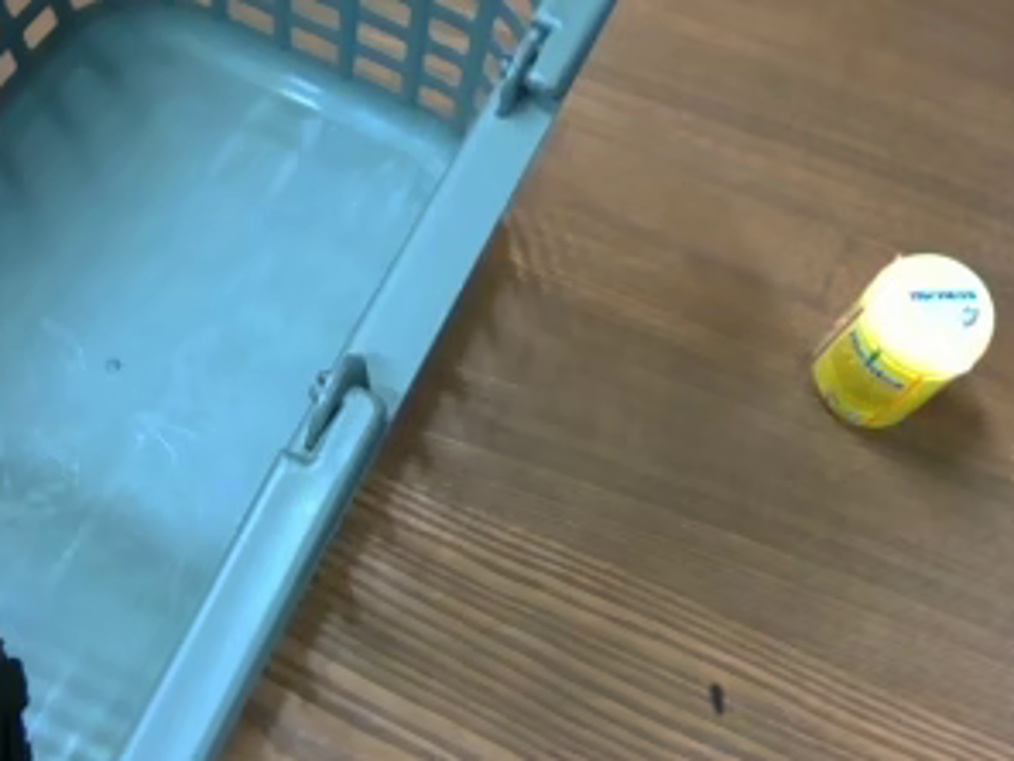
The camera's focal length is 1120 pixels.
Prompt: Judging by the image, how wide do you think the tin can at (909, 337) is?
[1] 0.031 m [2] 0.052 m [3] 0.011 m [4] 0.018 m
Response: 2

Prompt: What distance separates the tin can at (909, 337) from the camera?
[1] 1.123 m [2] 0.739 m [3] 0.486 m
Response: 3

